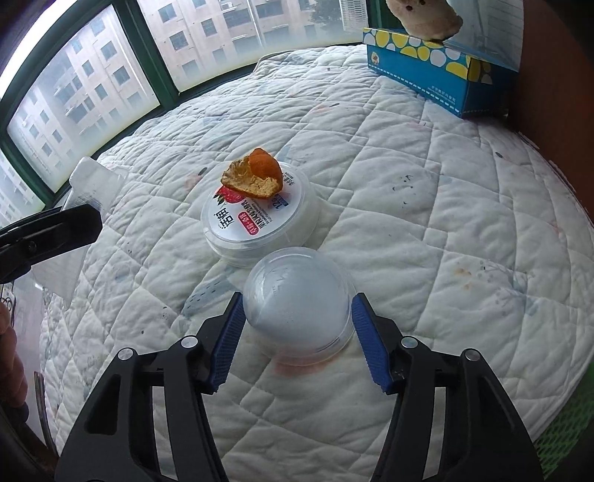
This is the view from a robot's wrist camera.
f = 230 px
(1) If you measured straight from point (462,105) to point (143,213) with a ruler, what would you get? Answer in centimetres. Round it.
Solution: They're about 39 centimetres apart.
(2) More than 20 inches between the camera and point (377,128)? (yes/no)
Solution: no
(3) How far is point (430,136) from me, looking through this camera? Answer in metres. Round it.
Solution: 0.19 metres or so.
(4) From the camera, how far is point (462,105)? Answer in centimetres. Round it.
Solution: Its depth is about 18 centimetres.
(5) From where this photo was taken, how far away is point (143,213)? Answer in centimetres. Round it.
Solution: Approximately 22 centimetres.
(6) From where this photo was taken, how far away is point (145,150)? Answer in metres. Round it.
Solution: Close to 0.32 metres.
